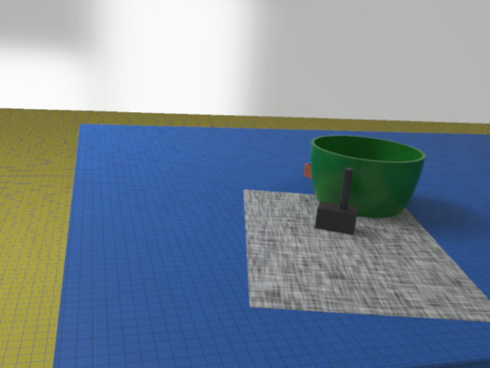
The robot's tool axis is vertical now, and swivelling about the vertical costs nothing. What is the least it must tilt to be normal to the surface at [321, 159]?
~87°
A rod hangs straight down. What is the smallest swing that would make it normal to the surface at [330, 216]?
~90°
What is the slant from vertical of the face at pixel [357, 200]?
~16°
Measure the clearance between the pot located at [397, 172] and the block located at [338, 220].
~4 centimeters
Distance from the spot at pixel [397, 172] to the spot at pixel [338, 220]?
~14 centimeters
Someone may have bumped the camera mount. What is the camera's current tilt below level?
~17°
